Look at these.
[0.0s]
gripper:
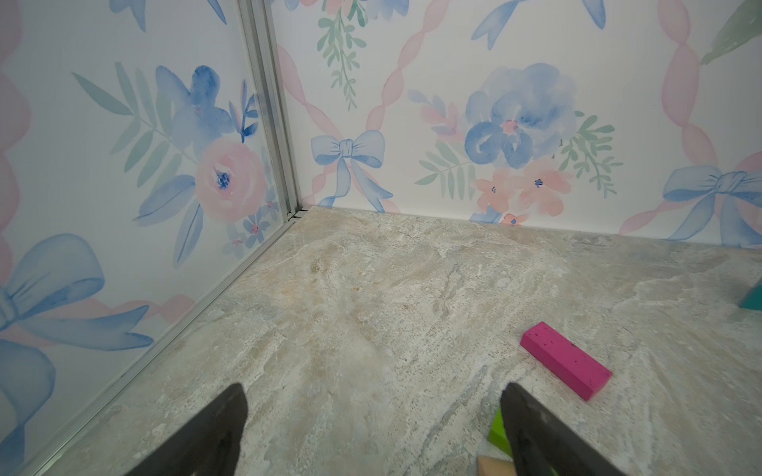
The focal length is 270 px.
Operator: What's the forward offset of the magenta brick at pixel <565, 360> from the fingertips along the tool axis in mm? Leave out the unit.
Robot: 96
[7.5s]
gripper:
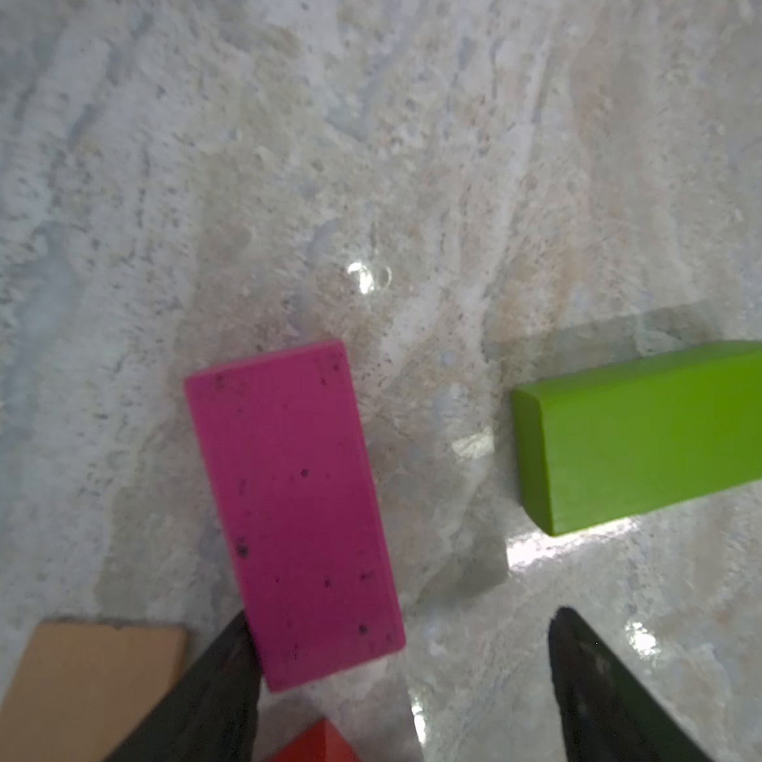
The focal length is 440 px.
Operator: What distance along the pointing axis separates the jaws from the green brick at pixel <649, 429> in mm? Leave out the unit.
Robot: 16
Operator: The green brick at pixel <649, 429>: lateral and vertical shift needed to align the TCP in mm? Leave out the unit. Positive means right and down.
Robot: 51, -36
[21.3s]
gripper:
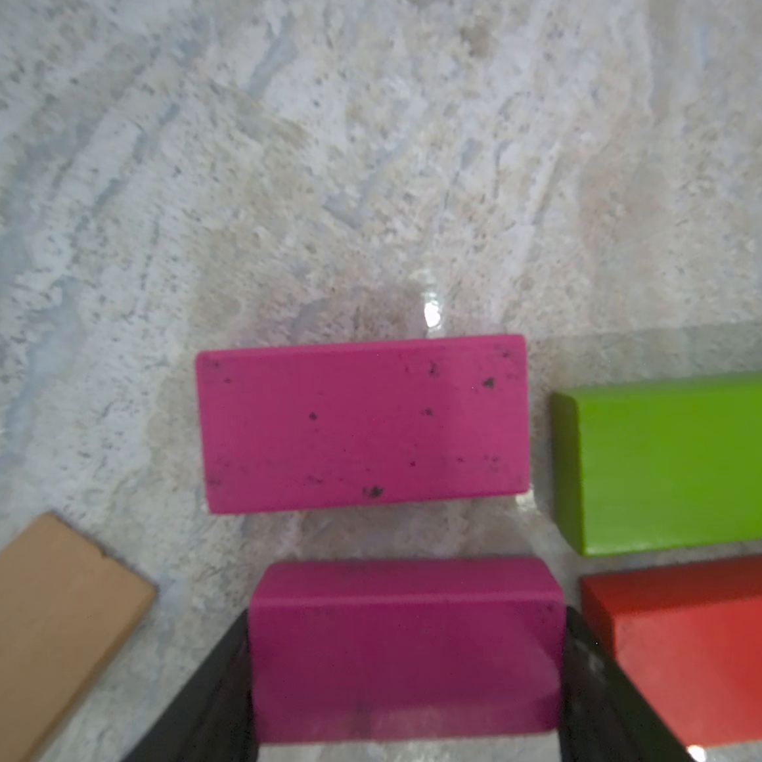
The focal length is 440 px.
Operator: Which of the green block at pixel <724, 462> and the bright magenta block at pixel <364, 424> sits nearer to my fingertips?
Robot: bright magenta block
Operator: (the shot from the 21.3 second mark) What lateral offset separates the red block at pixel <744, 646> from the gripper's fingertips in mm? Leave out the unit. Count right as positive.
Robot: 67
